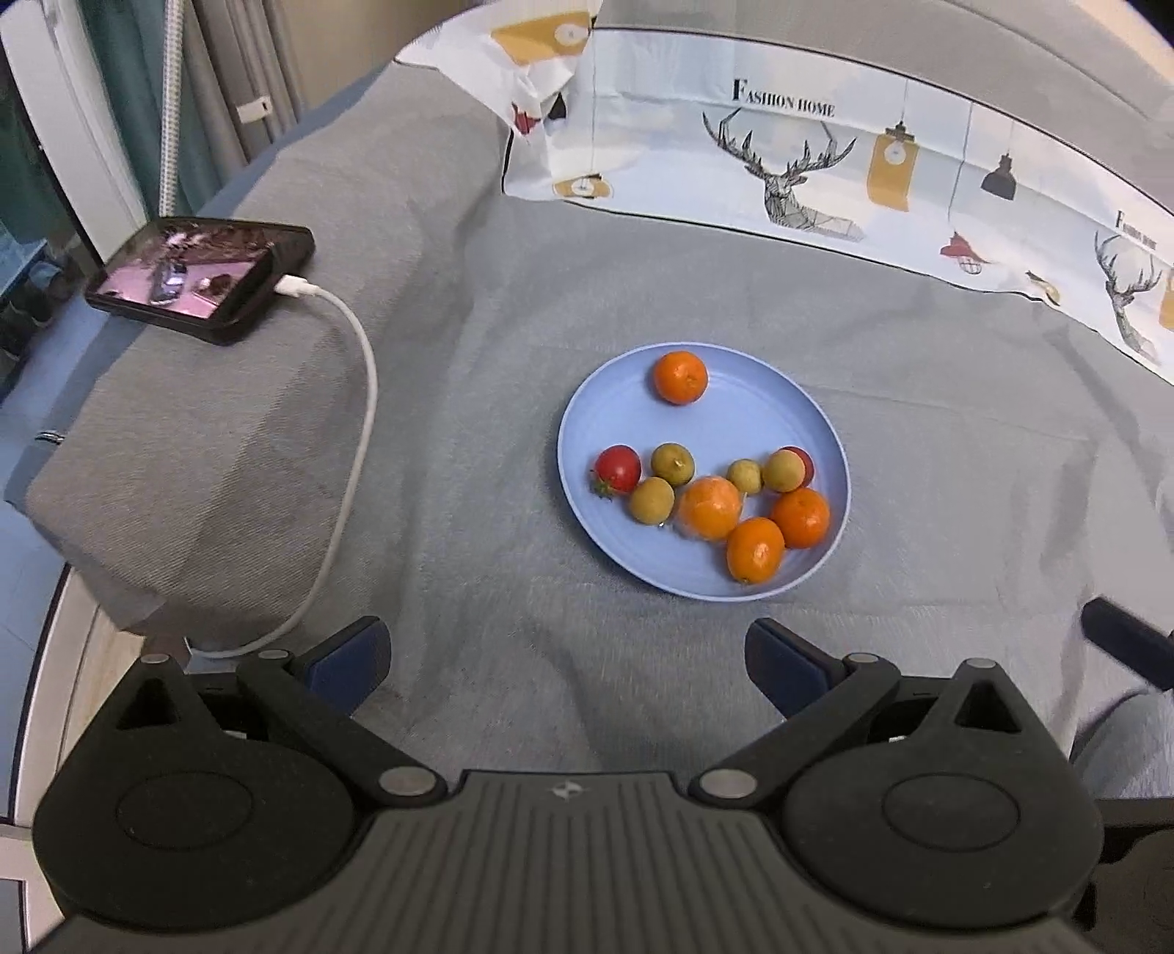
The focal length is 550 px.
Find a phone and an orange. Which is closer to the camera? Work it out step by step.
Phone: pixel (193, 276), depth ≈ 21.8 cm
Orange: pixel (756, 544), depth ≈ 30.3 cm
Compare the depths: 21.8 < 30.3
Closer: phone
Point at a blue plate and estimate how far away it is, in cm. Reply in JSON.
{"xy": [752, 409], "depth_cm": 37.8}
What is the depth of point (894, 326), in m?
0.44
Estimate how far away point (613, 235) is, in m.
0.49
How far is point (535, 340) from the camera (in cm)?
41.6
